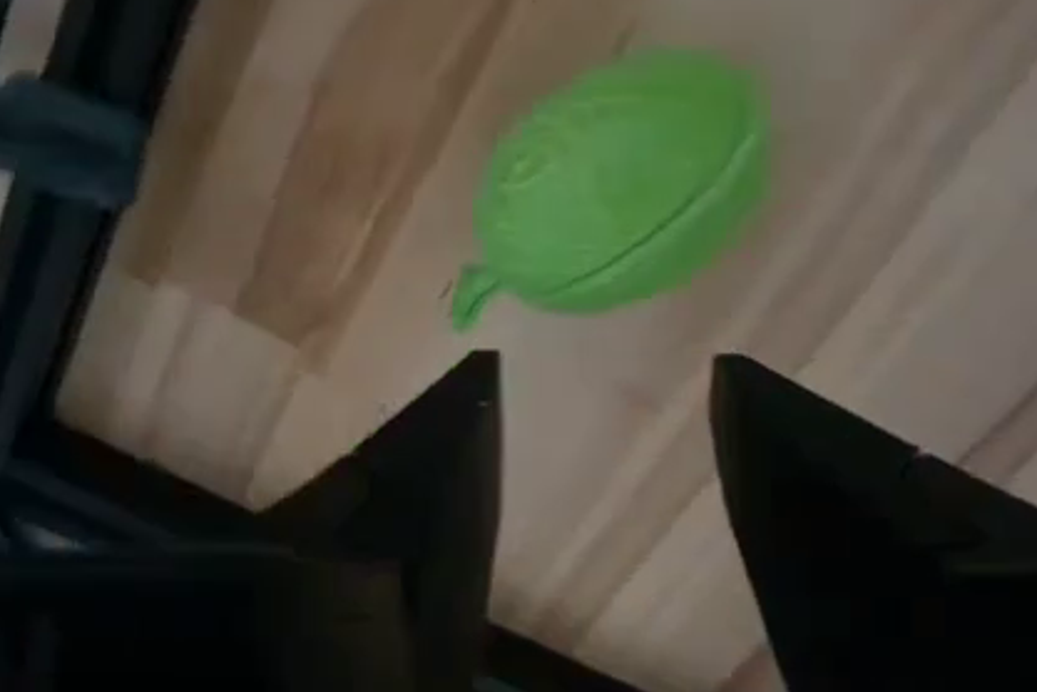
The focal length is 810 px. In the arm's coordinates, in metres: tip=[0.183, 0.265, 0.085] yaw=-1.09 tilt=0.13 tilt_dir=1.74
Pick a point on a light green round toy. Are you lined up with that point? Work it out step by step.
Light green round toy: at (627, 173)
Going straight down, the gripper lands at: (623, 263)
Error right in the image: about 0.000 m
Error up in the image: about 0.018 m
Image right, in the arm's axes = (cos(yaw), sin(yaw)) = (cos(-1.09), sin(-1.09)) = (0.462, -0.887)
Image up, in the arm's axes = (-sin(yaw), cos(yaw)) = (0.887, 0.462)
Move = error right * image right + error up * image up = 0.000 * (0.462, -0.887) + 0.018 * (0.887, 0.462) = (0.016, 0.008) m
Target = tip + move = (0.183, 0.265) + (0.016, 0.008) = (0.199, 0.273) m
Length of the move = sqrt(0.016^2 + 0.008^2) = 0.018 m
Lined up (within 0.02 m)? 0.018 < 0.02, so yes
